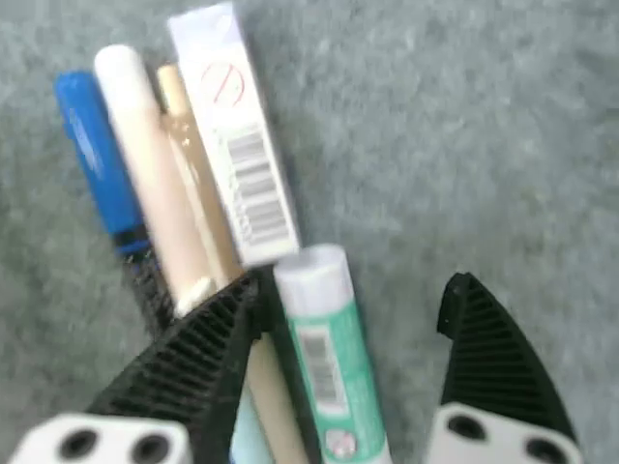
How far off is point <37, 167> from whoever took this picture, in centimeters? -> approximately 11.8 centimeters
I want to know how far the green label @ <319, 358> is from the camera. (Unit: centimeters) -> approximately 11.3 centimeters
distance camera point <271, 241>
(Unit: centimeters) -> approximately 10.5 centimeters
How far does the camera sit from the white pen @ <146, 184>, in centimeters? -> approximately 10.8 centimeters
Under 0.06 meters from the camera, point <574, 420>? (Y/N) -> N
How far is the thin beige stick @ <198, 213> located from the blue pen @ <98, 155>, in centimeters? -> approximately 2.8 centimeters
